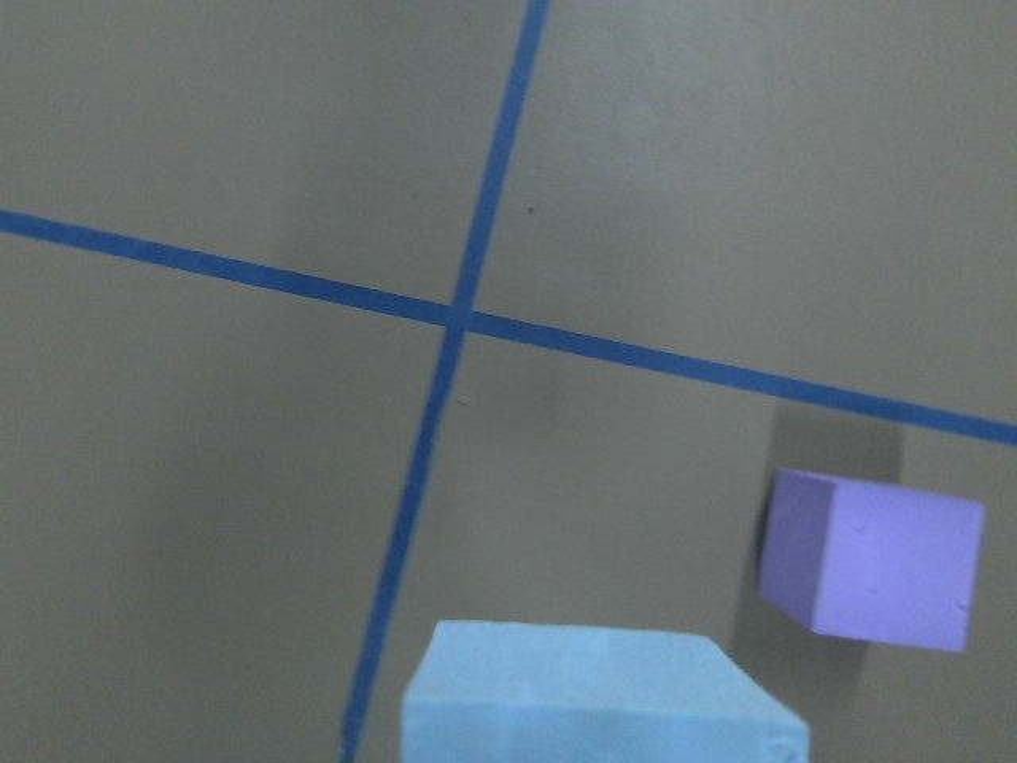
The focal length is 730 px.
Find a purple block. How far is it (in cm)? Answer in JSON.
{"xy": [873, 557], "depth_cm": 28.4}
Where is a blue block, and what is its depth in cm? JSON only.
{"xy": [596, 700], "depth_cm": 11.7}
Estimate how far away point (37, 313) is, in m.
0.335
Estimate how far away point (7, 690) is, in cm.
33.0
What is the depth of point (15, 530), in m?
0.332
